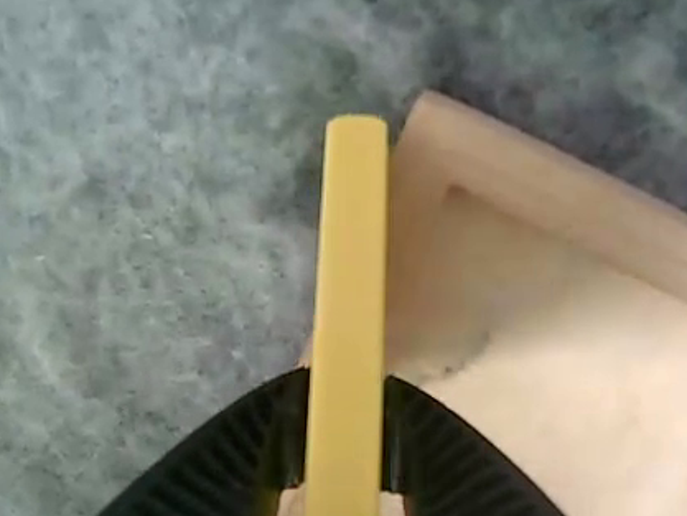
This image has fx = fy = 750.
What depth would a depth sensor at the camera report for the square wooden tray at (644, 254)?
11.3 cm.
Camera-to-spot at (363, 25) range?
12.0 cm.
Give me the range from the camera to the spot at (358, 370).
10.2 cm.
Say how far the square wooden tray at (644, 254) is from the spot at (358, 370).
4.8 cm.
